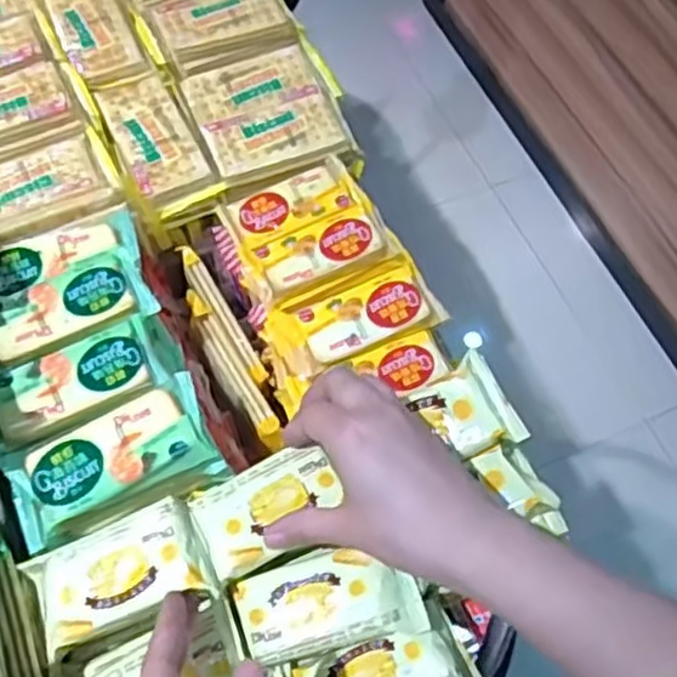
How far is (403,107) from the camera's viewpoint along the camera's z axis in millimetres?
1928

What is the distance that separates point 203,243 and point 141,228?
6.6 centimetres

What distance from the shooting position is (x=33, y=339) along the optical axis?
0.484 m

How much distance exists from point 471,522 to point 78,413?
0.764 ft

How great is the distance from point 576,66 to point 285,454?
4.609 ft

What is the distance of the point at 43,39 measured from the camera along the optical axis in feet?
2.085

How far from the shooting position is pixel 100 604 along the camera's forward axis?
0.429 meters

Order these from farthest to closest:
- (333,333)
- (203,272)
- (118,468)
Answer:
1. (203,272)
2. (333,333)
3. (118,468)

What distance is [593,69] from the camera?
1566mm

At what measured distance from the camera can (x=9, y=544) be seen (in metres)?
0.455

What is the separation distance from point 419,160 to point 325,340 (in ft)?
4.562

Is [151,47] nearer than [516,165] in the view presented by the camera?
Yes

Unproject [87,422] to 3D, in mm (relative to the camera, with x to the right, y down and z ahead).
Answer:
(-143, 48, 462)

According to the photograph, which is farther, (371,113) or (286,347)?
(371,113)

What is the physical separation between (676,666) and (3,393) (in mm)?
375

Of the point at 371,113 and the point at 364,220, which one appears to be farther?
the point at 371,113

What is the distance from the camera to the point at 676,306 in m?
1.556

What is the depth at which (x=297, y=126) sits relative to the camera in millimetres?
627

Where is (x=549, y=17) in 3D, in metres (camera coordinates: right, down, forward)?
(0.439, -0.669, 1.639)

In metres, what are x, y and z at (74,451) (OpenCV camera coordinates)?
(-0.147, 0.063, 0.451)

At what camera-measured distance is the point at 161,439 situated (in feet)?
1.496

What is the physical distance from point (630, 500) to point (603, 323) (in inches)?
16.78

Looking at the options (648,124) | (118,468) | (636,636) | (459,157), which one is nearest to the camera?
(636,636)
